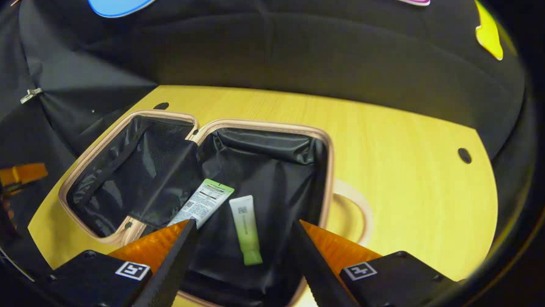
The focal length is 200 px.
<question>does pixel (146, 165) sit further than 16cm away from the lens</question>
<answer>yep</answer>
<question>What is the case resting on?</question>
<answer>A light wooden table</answer>
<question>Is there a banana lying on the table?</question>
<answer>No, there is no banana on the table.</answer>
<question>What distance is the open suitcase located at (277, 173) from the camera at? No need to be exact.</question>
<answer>34cm</answer>
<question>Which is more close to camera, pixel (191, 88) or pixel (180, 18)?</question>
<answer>pixel (180, 18)</answer>
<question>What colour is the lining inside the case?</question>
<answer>Black</answer>
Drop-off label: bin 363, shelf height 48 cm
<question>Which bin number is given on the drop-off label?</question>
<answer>The drop-off label gives bin 363.</answer>
